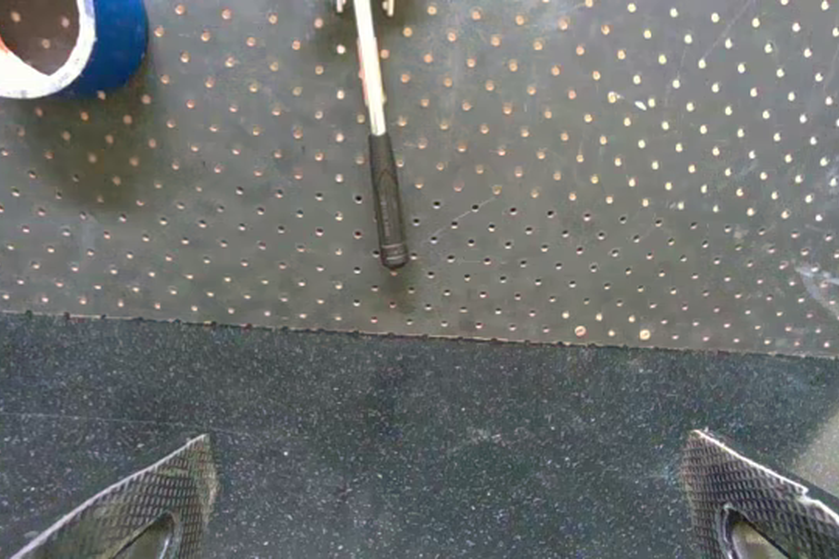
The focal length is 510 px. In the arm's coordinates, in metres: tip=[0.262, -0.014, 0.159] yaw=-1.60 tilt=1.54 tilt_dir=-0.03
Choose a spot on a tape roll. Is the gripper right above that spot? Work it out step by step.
Tape roll: at (42, 53)
Where the gripper would land: below the picture
Error right in the picture ≈ -0.242 m
Error up in the picture ≈ 0.245 m
Picture right, in the arm's axes = (cos(yaw), sin(yaw)) = (cos(-1.60), sin(-1.60)) = (-0.029, -1.000)
Picture up, in the arm's axes = (-sin(yaw), cos(yaw)) = (1.000, -0.029)
Move = error right · picture right + error up · picture up = -0.242 · (-0.029, -1.000) + 0.245 · (1.000, -0.029) = (0.252, 0.235) m
New position = tip + move = (0.262, -0.014) + (0.252, 0.235) = (0.514, 0.221) m
Distance to move = √(0.252² + 0.235²) = 0.345 m
Lined up (within 0.02 m)? 0.345 ≥ 0.02, so no
